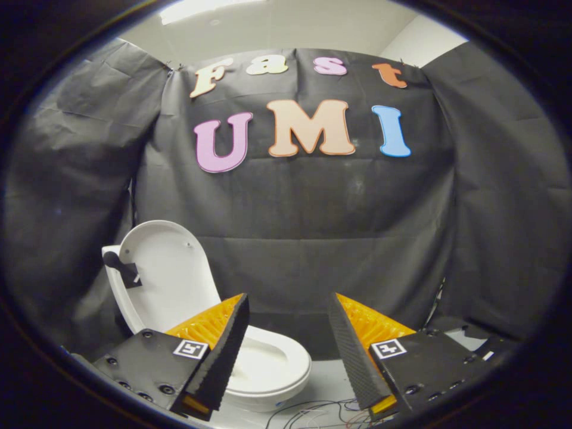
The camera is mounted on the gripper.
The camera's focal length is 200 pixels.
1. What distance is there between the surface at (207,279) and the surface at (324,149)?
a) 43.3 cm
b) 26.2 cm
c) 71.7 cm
c
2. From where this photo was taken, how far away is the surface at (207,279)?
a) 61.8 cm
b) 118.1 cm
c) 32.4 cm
a
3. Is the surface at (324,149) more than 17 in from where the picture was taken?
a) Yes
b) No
a
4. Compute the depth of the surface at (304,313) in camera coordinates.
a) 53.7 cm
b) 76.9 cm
b
